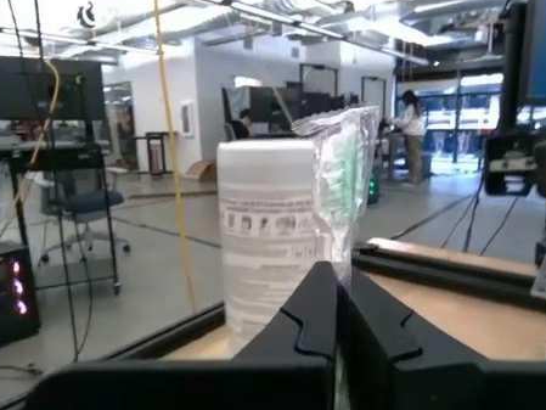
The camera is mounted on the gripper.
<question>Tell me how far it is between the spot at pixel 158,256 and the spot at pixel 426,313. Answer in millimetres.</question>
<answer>3162 millimetres</answer>
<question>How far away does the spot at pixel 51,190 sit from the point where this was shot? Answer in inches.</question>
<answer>125.3 inches</answer>
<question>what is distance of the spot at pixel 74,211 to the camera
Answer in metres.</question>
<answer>3.059 metres</answer>
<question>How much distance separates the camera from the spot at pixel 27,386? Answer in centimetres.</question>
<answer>173.6 centimetres</answer>
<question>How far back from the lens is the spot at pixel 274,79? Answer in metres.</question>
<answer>5.701 metres</answer>
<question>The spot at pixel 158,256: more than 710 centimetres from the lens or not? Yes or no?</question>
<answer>no</answer>
